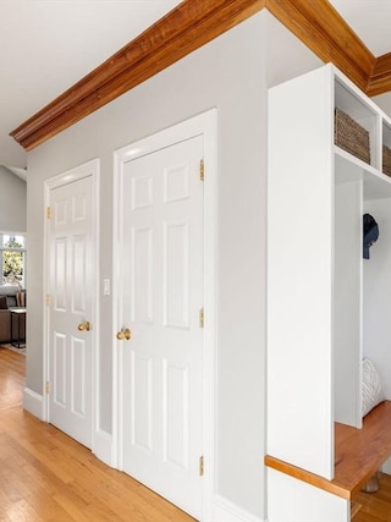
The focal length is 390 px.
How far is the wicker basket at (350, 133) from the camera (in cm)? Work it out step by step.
Edges: (336, 107), (370, 164)
True size ~ 30.1 cm
Size in the image = sqrt((370 - 336)**2 + (164 - 107)**2) = 66 px
Distance from the camera = focal length * true size / size in the image = 390 * 30.1 / 66 = 177.9 cm
